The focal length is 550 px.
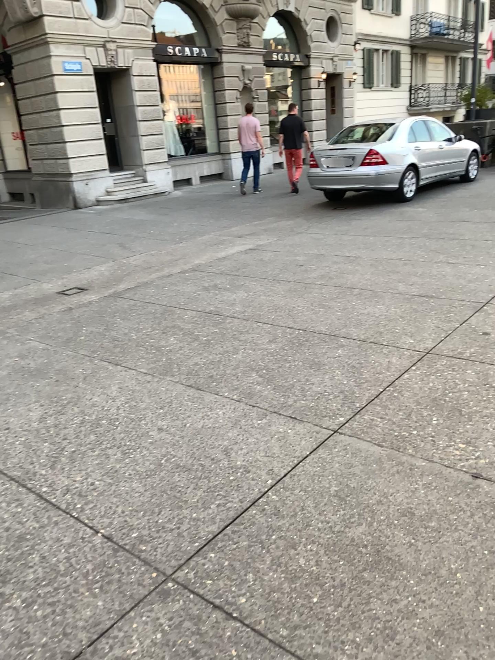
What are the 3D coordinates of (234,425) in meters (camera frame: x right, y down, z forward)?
(-0.07, 0.51, 2.86)

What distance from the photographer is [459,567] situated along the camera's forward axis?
184 cm

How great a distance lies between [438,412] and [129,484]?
5.09 ft

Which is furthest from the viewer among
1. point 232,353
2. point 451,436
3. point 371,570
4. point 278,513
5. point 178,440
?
point 232,353

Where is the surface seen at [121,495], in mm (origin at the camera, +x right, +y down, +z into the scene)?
(-552, 724, 2385)

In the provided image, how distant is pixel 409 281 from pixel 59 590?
155 inches

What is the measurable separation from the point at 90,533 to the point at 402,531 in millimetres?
1199

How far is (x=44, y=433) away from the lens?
9.73ft

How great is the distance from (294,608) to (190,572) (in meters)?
0.40

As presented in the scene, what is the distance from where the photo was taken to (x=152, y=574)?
76.3 inches

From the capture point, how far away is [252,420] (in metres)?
2.89

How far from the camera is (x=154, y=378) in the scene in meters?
3.49

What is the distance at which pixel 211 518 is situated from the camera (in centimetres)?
219

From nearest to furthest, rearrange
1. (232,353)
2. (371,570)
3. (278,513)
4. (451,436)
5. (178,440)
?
(371,570), (278,513), (451,436), (178,440), (232,353)

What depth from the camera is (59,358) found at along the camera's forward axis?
13.0 feet

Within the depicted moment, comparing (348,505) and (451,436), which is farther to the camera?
(451,436)

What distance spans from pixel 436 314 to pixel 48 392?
277 centimetres

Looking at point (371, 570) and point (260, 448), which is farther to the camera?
point (260, 448)

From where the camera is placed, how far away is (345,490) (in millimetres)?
2281

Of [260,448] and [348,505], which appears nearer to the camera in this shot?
[348,505]

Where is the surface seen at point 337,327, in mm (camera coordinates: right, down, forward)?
(659, -5, 4059)

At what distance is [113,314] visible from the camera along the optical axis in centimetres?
480

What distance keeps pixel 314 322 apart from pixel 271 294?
0.89 m
